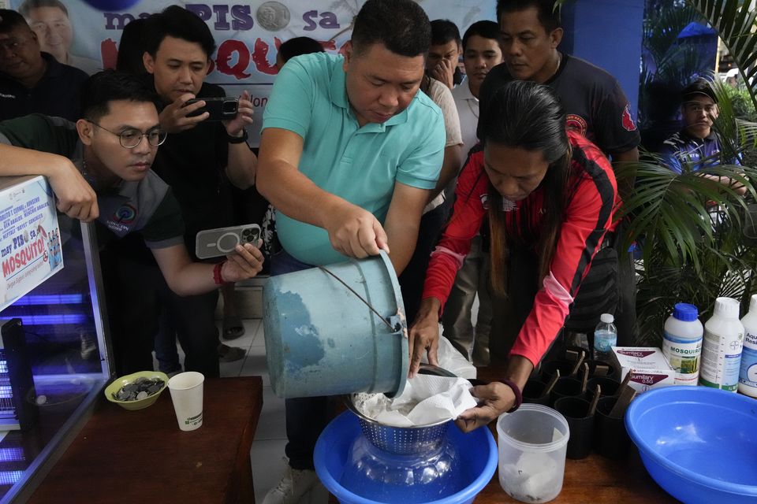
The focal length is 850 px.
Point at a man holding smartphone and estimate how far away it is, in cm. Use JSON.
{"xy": [189, 182], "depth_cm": 321.9}
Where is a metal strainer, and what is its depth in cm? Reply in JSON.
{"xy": [402, 434], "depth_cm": 174.8}
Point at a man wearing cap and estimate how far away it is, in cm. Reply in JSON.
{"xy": [698, 135], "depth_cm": 432.7}
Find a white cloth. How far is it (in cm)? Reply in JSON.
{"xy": [419, 402], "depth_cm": 184.6}
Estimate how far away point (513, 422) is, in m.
1.930
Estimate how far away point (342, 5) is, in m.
4.039
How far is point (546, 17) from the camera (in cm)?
271.4
